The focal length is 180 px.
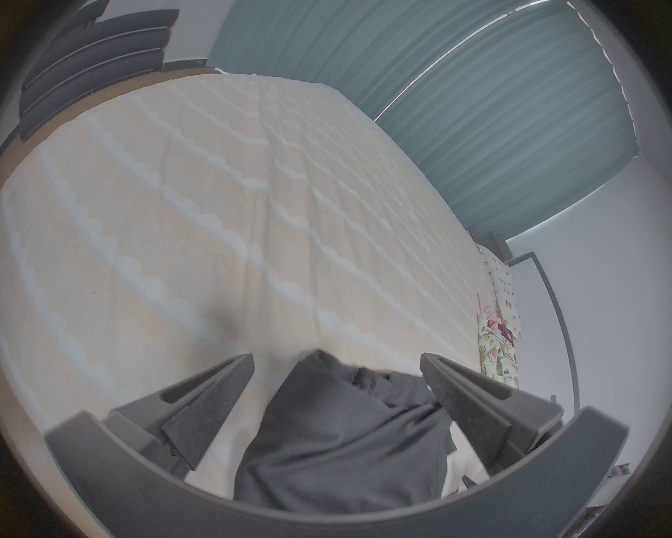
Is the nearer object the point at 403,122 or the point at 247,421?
the point at 247,421

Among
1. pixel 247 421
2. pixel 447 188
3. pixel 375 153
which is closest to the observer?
pixel 247 421

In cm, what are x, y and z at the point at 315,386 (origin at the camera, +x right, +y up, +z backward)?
(-1.4, -9.0, -12.4)

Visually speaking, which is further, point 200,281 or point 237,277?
point 237,277

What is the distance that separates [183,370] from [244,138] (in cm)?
28.4

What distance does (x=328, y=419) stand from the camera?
0.386 ft

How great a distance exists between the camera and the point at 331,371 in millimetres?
143

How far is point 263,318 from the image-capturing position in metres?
0.14

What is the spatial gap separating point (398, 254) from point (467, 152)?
1450mm

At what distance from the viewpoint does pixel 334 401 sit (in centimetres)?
12.6

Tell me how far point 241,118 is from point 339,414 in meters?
0.41

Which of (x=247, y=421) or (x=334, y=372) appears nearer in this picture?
(x=247, y=421)

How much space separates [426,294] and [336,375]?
0.28 m

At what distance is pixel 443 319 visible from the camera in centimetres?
35.7

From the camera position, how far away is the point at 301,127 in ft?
1.06

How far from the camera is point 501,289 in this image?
940mm

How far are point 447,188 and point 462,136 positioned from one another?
1.495 ft

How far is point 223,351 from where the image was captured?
0.12 metres

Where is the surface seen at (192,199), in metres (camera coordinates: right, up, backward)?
(-0.136, 0.066, -0.141)

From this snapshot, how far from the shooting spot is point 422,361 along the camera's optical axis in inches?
3.46

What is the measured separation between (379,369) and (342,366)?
0.07m

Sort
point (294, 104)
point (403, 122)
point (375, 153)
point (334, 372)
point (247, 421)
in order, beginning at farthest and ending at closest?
point (403, 122), point (375, 153), point (294, 104), point (334, 372), point (247, 421)

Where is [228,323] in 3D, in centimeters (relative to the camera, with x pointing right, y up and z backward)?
(-8.2, -4.2, -12.6)
